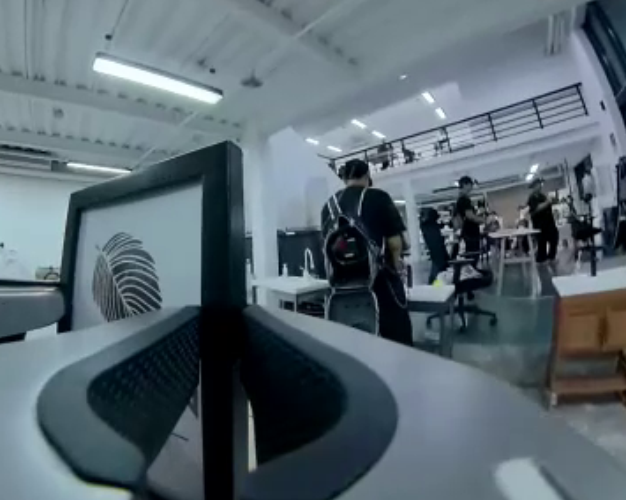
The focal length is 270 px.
**Tell me if point [380, 64] is farther away than point [175, 80].
A) Yes B) No**
A

**If I drew a straight line from point [399, 36] to point [7, 69], how long would it be?
A) 29.2 ft B) 8.5 ft C) 12.8 ft D) 19.3 ft**
C

**Depth to point [7, 69], please.
A) 1.9 ft B) 3.4 ft**
B

